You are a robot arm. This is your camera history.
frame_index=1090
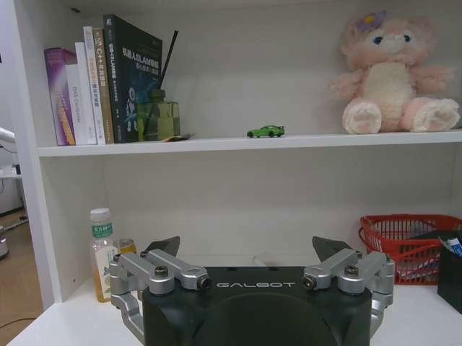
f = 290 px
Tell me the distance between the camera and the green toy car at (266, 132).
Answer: 58.7 cm.
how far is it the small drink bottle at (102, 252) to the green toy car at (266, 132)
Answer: 43.2 cm.
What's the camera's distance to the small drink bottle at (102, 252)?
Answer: 60.5 cm.
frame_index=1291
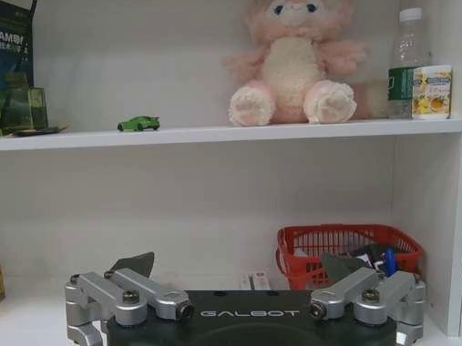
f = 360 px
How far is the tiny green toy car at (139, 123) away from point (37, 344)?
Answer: 40.9 cm.
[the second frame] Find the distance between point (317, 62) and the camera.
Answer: 62.8 cm.
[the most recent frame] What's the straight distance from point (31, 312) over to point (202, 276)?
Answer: 35.7 cm.
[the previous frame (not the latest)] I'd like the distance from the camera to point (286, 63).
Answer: 73.0 cm.
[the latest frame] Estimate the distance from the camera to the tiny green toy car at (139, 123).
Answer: 59.5 cm.
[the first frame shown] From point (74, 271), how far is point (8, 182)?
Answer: 424.7 cm.
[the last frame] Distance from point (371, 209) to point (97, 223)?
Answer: 62.0 cm.
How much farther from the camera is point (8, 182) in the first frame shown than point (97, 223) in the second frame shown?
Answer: 309.1 cm.
